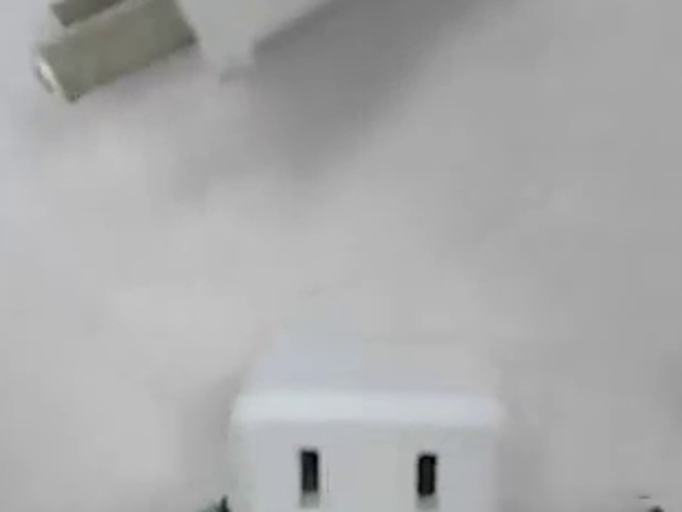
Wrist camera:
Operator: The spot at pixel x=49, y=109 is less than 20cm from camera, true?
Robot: yes
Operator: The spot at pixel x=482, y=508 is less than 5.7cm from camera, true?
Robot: no
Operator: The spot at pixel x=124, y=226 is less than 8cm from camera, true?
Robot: no
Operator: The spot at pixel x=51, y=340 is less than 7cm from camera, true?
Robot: no
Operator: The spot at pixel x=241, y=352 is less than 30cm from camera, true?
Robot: yes
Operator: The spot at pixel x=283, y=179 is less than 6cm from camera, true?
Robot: no
